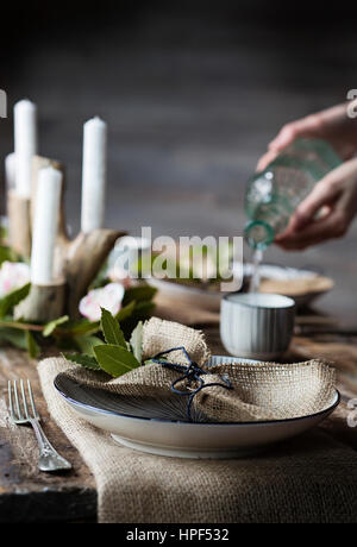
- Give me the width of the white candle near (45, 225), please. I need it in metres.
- Something like 0.025 metres.
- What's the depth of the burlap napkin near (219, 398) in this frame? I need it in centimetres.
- Around 88.7 centimetres.
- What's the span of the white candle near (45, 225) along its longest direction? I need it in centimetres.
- Probably 12.4 centimetres.
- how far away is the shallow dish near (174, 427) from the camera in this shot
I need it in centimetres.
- I'd estimate 86.2 centimetres.
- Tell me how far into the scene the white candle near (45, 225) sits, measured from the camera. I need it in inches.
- That's 47.6 inches.
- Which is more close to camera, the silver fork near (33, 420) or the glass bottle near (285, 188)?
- The silver fork is closer to the camera.
